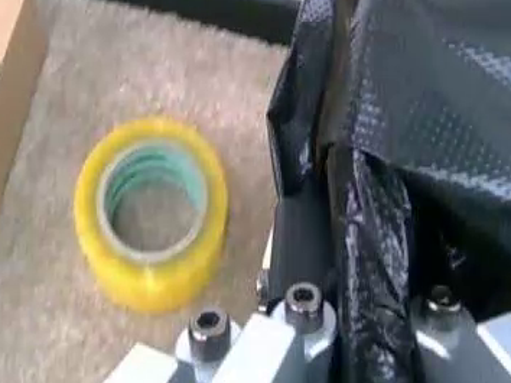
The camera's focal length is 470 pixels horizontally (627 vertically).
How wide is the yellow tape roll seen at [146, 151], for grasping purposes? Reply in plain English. Around 4.7 in, I'd say.
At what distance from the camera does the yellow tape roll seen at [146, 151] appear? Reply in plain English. I'd say 16.0 in.
